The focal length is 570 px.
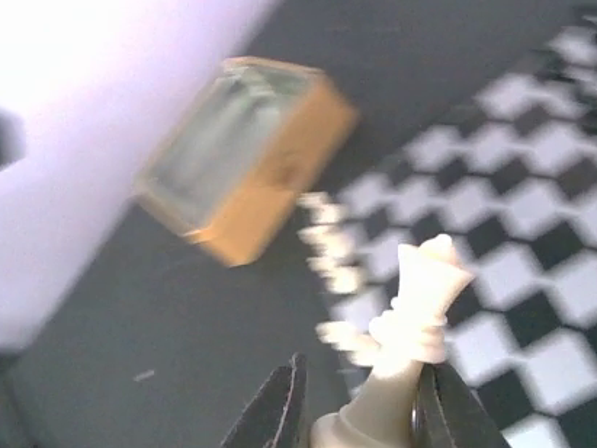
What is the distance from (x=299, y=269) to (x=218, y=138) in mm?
252

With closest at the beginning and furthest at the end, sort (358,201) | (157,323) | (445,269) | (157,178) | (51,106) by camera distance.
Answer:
(445,269) → (358,201) → (157,323) → (157,178) → (51,106)

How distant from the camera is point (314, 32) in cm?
66.6

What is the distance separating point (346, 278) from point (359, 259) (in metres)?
0.016

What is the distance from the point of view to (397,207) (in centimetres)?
40.2

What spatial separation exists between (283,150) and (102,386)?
0.284m

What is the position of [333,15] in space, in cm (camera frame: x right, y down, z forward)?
(4.1, -24.6, 65.9)

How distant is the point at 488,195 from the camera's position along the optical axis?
35.4 cm

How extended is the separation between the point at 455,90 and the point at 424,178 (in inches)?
3.88

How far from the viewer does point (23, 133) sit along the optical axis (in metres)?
0.719

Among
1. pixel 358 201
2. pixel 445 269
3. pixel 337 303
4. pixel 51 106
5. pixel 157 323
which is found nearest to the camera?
pixel 445 269

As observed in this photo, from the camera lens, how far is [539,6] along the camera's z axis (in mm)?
437

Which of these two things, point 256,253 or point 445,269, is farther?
point 256,253

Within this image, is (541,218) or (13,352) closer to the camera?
(541,218)

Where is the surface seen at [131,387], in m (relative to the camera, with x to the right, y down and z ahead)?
(-0.148, 0.146, 0.527)

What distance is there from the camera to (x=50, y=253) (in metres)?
0.767

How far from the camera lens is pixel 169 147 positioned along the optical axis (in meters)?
0.630

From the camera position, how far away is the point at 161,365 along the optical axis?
0.515 metres

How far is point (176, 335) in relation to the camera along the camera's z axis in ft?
1.719

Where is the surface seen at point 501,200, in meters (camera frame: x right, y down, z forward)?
(0.127, -0.015, 0.347)

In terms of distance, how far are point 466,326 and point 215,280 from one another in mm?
272

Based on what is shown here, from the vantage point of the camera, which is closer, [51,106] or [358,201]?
[358,201]

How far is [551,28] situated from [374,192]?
7.36 inches
